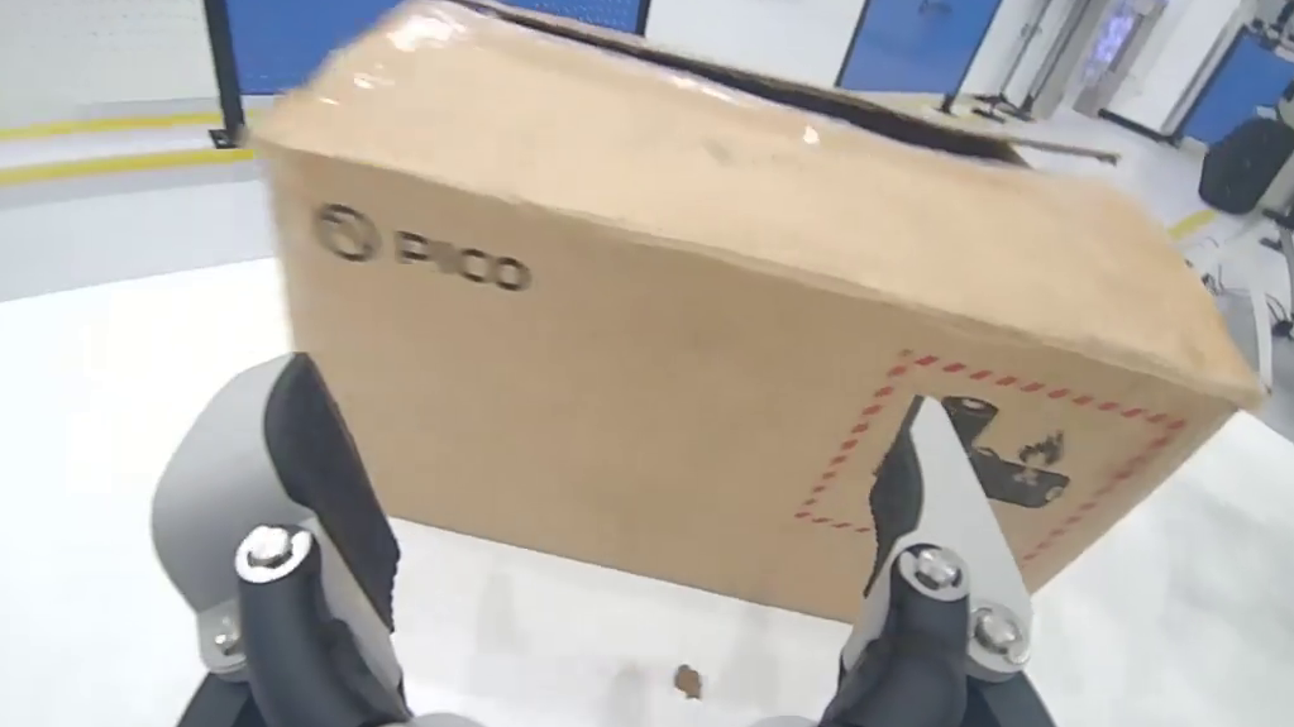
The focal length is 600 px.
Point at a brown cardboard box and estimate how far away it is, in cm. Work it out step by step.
Location: (628, 309)
Opposite edges: (276, 216), (1192, 449)
Span in the image = √((1192 - 276)² + (449 - 216)²) = 945 px
Real span ≈ 28.8 cm
Distance = focal length × real span / span in the image = 600 × 28.8 / 945 = 18.3 cm
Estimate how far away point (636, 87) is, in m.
0.215
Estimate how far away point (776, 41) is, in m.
2.823
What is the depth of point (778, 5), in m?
2.687
